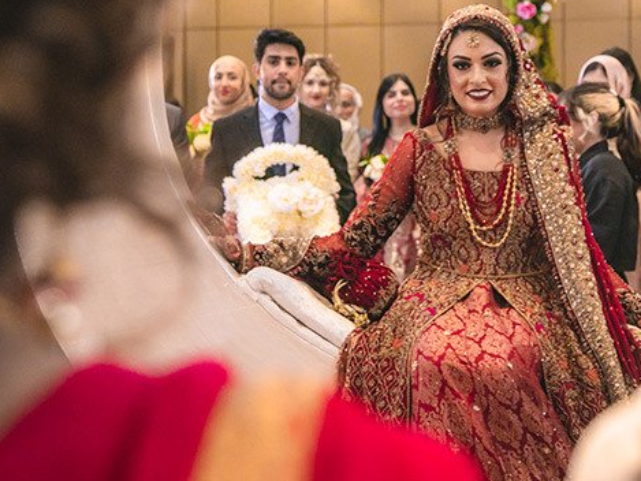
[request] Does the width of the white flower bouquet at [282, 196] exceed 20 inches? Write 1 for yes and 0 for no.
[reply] 0
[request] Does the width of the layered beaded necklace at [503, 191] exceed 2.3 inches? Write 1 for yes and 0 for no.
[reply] 1
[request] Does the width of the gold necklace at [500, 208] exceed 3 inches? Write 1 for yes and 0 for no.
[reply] 1
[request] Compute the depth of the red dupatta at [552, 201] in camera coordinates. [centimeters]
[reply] 381.5
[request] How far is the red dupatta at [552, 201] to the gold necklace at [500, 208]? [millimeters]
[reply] 126
